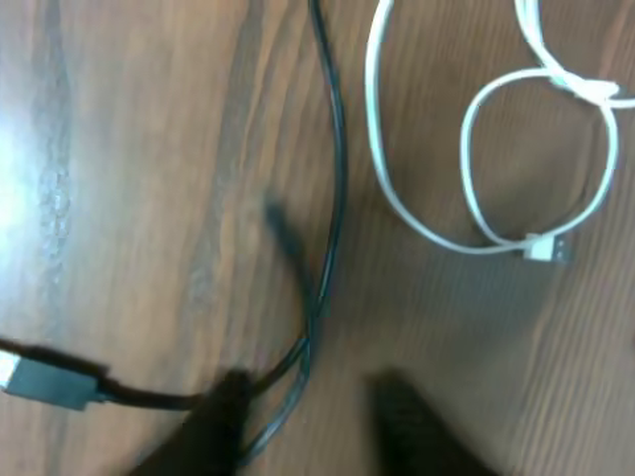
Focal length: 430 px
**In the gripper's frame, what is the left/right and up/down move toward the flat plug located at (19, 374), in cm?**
It's 10.3 cm to the left and 3.8 cm down.

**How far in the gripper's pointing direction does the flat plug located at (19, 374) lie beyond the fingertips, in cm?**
Looks like 4.3 cm.

